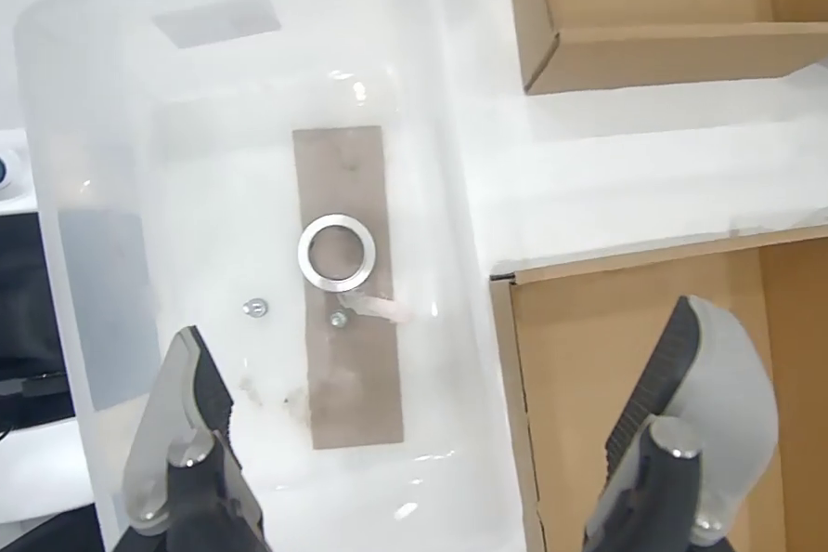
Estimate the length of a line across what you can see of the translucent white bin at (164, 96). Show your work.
True size ≈ 23.7 cm
Edges: (56, 313), (469, 240)
Size in the image = √((469 − 56)² + (313 − 240)²) = 419 px
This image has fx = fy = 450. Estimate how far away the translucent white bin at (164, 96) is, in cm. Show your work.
Distance from the camera = focal length × true size / size in the image = 450 × 23.7 / 419 = 25.5 cm
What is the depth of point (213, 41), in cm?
24.2
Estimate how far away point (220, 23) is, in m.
0.230
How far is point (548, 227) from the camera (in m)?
0.312
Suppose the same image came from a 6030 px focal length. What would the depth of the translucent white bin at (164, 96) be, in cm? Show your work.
Distance from the camera = focal length × true size / size in the image = 6030 × 23.7 / 419 = 341.1 cm
